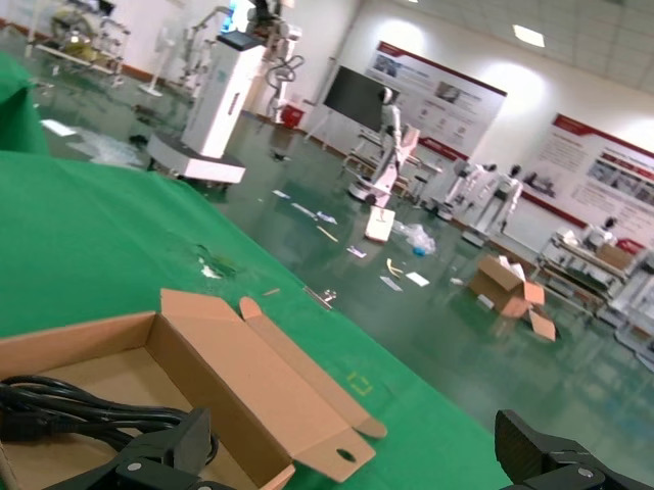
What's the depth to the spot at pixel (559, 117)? 617.1 cm
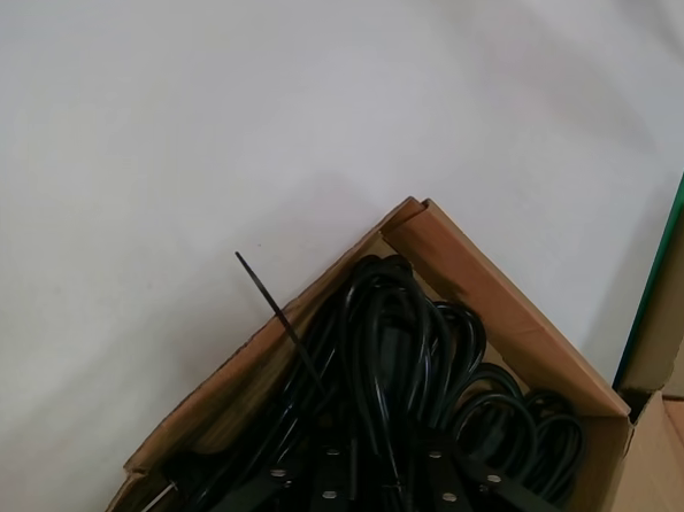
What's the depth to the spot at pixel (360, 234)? 28.1 cm
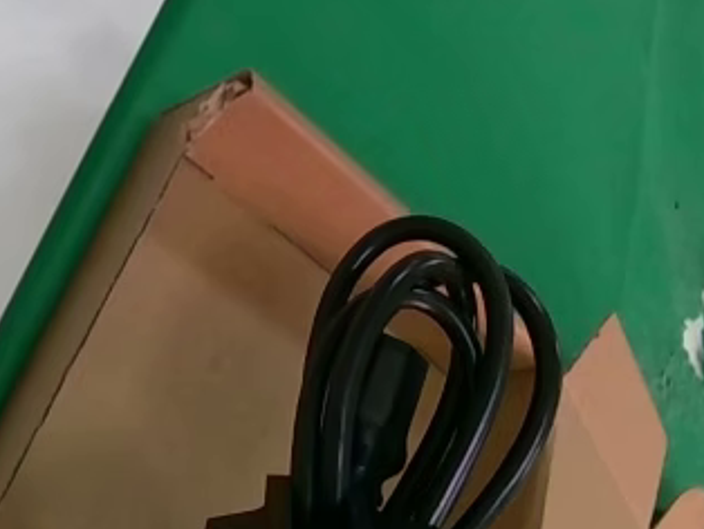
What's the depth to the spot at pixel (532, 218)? 45.6 cm
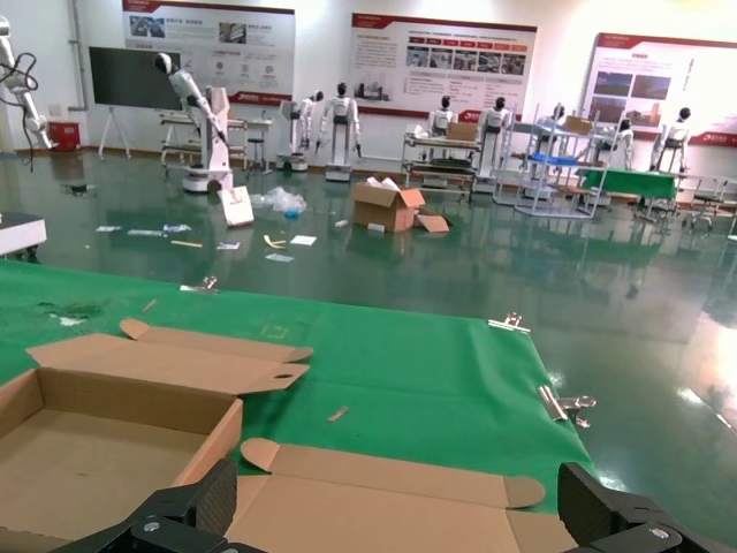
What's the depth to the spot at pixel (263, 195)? 512.1 cm
